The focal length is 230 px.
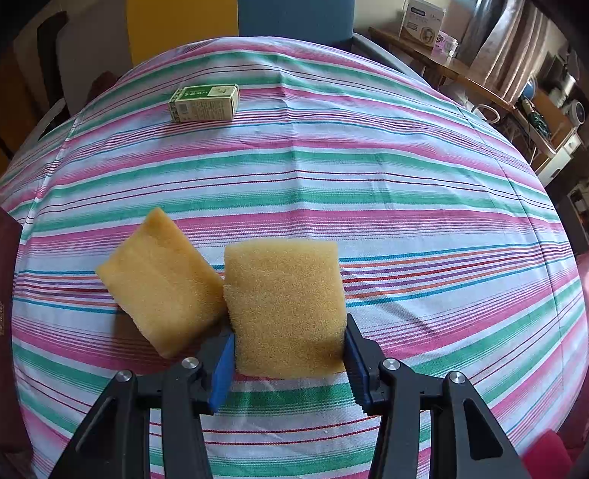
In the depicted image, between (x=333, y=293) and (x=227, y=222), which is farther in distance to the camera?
(x=227, y=222)

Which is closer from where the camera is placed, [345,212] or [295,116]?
[345,212]

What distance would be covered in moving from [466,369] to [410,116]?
29.6 cm

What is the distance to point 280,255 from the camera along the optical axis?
109 millimetres

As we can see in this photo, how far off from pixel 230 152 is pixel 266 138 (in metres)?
0.037

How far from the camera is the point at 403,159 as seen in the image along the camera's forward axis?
0.678 feet

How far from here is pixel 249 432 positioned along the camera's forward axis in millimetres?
94

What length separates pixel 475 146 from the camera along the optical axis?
25.2 centimetres

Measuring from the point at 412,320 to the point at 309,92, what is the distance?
26.9cm

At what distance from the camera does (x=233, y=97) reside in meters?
0.197

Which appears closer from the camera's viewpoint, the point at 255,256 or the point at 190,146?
the point at 255,256

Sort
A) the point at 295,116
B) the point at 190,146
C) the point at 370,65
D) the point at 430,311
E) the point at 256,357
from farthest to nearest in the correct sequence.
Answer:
the point at 370,65 → the point at 295,116 → the point at 190,146 → the point at 430,311 → the point at 256,357

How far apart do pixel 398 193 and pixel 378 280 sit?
85mm

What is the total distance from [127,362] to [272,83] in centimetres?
31.1

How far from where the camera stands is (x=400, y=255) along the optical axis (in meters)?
0.156

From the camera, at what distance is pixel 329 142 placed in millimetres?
207

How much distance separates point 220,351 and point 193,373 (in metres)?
0.016

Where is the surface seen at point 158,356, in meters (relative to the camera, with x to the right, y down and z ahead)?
(-0.082, 0.069, 0.110)

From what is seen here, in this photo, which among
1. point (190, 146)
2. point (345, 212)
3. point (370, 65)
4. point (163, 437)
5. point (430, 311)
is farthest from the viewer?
point (370, 65)

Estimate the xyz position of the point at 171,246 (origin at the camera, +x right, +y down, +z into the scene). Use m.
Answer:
(-0.067, 0.003, 0.114)

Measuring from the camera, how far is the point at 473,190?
0.202m

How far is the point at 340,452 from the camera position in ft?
0.292

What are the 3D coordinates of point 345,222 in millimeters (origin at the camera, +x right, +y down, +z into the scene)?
(37, -12, 166)
